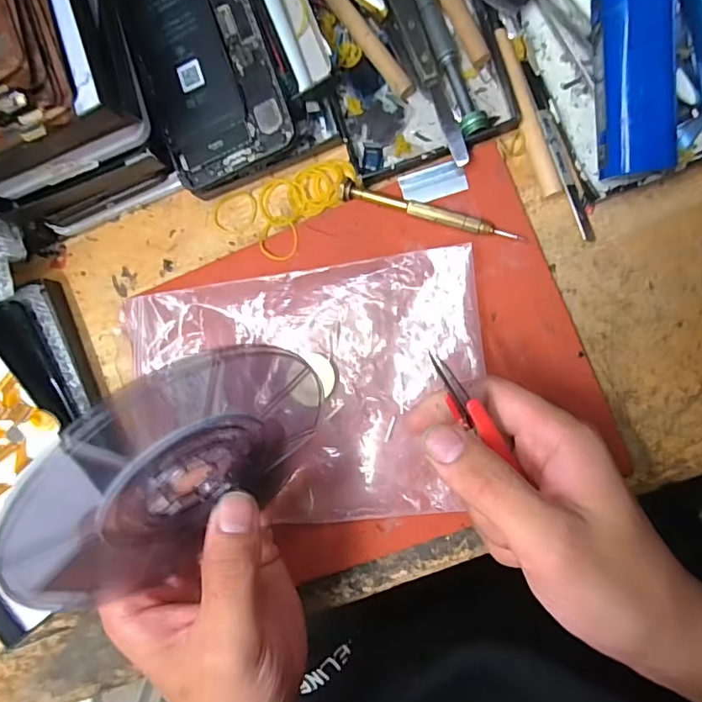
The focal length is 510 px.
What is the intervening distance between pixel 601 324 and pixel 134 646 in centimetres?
27.9

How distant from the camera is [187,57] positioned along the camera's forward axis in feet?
0.984

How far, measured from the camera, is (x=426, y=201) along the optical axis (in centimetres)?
30.0

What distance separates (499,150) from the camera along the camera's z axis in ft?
0.974

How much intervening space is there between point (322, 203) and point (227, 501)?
0.186 m

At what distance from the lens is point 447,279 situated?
0.285 meters

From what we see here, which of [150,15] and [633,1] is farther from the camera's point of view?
[150,15]

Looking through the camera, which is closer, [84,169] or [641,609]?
[641,609]

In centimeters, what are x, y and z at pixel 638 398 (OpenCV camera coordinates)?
(16.2, 2.7, 27.8)

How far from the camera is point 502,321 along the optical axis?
290 millimetres

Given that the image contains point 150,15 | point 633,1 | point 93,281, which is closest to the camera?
point 633,1

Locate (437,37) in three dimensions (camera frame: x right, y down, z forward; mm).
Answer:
(50, -177, 290)

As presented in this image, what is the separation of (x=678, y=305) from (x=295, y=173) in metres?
0.237

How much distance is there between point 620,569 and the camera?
180 millimetres

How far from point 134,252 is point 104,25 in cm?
12.7

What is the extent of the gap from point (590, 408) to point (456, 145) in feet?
0.541

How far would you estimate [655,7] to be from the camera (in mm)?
236

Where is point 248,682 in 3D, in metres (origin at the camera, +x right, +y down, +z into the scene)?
(-0.041, 0.133, 0.207)

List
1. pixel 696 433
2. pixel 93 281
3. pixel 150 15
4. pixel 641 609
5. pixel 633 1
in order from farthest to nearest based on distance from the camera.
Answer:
1. pixel 93 281
2. pixel 150 15
3. pixel 696 433
4. pixel 633 1
5. pixel 641 609

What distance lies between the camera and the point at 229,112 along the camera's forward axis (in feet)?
0.979

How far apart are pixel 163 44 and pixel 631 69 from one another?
10.01 inches

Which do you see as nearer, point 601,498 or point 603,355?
point 601,498

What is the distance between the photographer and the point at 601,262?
0.285m
